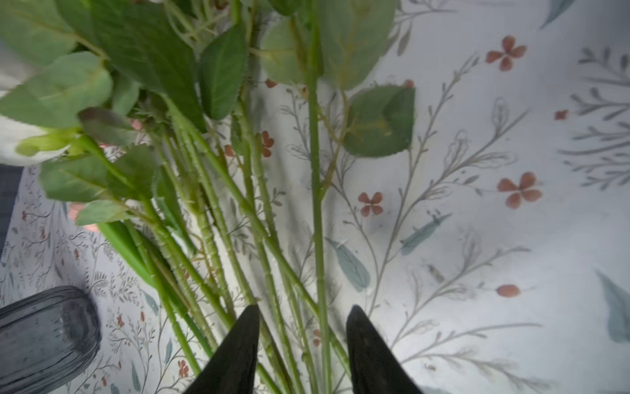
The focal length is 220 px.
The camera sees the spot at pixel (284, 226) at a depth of 147 millimetres.
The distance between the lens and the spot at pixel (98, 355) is 278 millimetres.
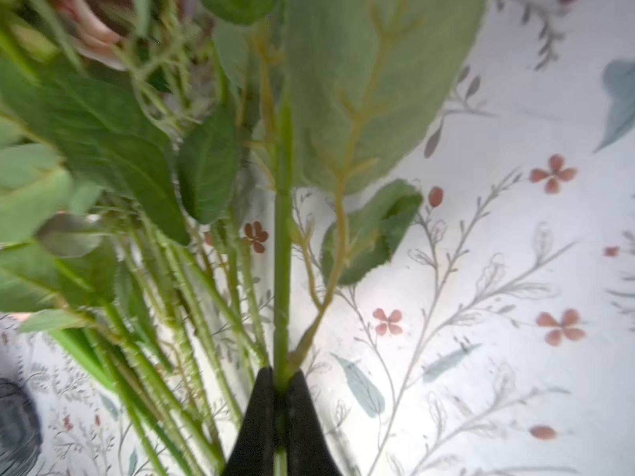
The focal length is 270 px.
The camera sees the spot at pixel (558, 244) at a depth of 114 millimetres.
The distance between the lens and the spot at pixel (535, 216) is 115 millimetres.
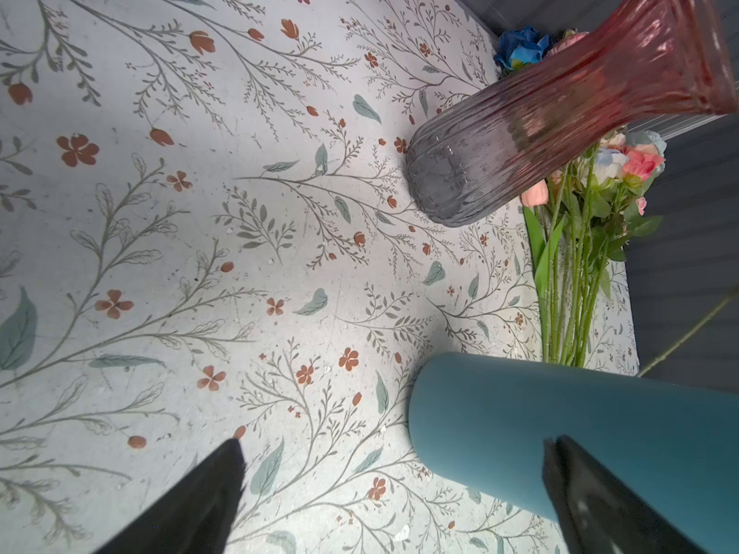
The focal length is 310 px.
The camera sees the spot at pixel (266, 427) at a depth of 208 millimetres.
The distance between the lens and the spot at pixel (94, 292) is 176 millimetres.
